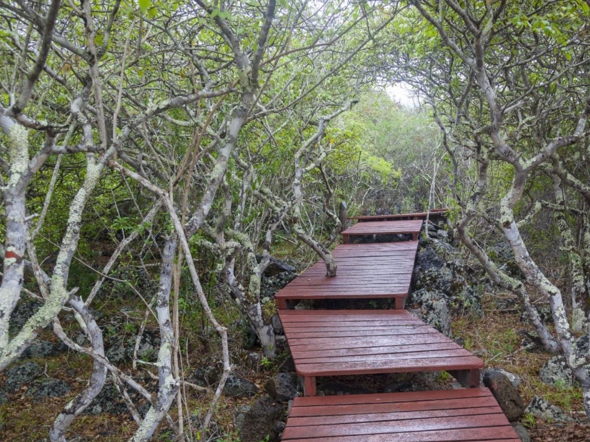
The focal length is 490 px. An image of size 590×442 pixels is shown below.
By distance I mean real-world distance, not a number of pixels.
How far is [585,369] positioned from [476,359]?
2.51 feet

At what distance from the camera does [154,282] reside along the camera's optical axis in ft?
17.4

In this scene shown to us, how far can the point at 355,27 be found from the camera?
268 inches

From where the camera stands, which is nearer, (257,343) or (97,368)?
(97,368)

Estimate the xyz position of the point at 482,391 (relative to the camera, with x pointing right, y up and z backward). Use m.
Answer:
(1.40, -1.28, -3.51)

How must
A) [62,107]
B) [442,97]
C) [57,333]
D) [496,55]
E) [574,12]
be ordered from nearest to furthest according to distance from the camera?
1. [57,333]
2. [574,12]
3. [62,107]
4. [496,55]
5. [442,97]

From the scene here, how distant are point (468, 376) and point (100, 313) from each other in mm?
4874

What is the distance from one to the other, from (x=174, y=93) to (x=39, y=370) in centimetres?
353

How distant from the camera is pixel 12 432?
4.84m

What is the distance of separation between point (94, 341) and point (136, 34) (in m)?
2.75

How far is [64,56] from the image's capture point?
384cm

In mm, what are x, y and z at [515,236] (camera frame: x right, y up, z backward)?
(1865, -134, -3958)

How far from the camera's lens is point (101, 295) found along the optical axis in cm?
707

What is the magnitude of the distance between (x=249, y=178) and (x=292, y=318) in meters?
1.62

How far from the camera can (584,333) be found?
5652 millimetres

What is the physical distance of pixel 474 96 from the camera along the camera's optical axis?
277 inches

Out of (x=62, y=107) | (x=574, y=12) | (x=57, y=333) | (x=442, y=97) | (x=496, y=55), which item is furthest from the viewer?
(x=442, y=97)

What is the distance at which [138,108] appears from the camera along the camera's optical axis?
473cm

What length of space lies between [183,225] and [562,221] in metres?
5.54

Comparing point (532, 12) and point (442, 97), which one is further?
point (442, 97)

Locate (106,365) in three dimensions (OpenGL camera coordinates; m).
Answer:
(-1.11, -0.86, -3.02)

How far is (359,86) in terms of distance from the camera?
732cm

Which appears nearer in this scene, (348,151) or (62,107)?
(62,107)
